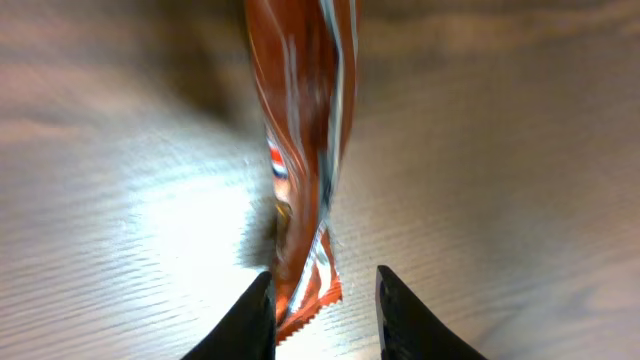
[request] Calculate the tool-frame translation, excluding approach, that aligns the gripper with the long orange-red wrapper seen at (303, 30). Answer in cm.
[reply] 0.5 cm to the left and 7.1 cm up
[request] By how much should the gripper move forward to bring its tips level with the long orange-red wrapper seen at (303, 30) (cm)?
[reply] approx. 4.5 cm
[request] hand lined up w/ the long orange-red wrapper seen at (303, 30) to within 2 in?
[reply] no
